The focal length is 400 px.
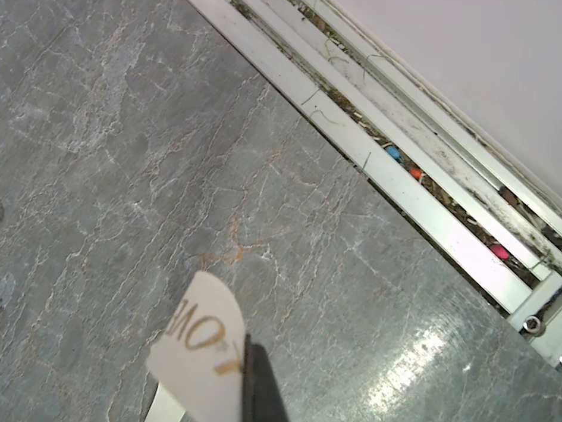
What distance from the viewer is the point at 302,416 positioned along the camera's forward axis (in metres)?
0.30

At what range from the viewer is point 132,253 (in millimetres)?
295

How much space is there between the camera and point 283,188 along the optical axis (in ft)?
0.94

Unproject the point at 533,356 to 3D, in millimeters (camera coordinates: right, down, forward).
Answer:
(156, 81, 289)

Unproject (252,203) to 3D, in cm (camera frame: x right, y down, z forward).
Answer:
(-2.1, -0.7, 28.9)

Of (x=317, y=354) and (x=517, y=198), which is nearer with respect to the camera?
(x=317, y=354)

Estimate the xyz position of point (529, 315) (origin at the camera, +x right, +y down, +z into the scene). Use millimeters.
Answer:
(166, 62, 306)

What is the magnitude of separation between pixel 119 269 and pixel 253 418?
248mm

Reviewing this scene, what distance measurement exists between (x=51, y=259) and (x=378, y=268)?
24.0 cm

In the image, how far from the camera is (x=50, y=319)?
301 millimetres

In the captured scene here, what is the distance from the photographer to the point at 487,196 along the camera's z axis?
32.4cm

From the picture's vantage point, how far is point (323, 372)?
0.966 ft

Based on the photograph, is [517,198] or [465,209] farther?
[517,198]

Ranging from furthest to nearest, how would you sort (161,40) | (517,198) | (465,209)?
1. (517,198)
2. (465,209)
3. (161,40)

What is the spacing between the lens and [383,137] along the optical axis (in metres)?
0.30

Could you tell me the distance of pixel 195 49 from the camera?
0.928 feet

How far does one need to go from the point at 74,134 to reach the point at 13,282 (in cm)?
11.6

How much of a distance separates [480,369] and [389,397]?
0.06 metres

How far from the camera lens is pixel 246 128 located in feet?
0.94

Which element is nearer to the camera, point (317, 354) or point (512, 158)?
point (317, 354)

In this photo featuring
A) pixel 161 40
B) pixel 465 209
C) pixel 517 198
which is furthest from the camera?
pixel 517 198

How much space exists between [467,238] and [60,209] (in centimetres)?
29.8

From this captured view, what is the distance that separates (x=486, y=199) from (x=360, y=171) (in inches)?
3.93
